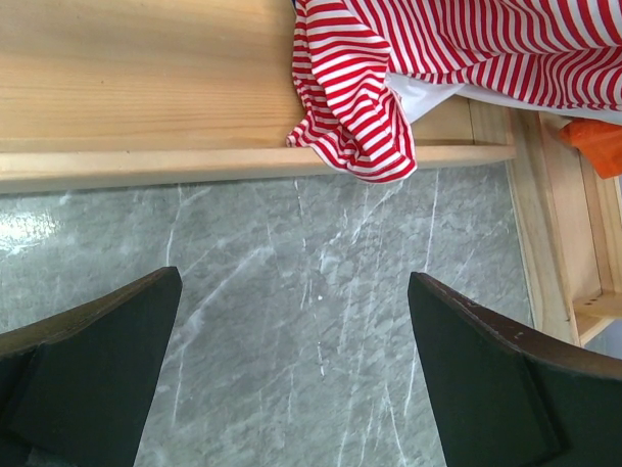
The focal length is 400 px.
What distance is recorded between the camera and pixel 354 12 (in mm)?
287

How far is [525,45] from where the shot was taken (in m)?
0.281

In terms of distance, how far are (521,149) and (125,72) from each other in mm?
497

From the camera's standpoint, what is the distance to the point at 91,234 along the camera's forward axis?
28.6cm

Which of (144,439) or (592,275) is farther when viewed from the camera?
(592,275)

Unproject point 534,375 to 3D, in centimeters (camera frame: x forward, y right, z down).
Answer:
(6.5, 3.7, 2.3)

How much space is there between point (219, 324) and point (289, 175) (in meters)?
0.143

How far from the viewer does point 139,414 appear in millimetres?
117

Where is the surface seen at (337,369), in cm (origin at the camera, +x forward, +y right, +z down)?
(39.5, 2.6, 13.4)

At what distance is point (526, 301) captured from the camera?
57.9 cm

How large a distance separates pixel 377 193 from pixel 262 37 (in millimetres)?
193

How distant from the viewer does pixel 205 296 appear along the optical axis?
0.328 meters

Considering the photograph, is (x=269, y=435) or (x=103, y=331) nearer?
(x=103, y=331)

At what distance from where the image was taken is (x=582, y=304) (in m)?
0.635

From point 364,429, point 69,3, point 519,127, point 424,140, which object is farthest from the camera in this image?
point 519,127

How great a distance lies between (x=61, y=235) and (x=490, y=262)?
495 mm

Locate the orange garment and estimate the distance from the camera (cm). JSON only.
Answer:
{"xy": [602, 147], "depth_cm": 40.4}

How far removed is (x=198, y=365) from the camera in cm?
32.2
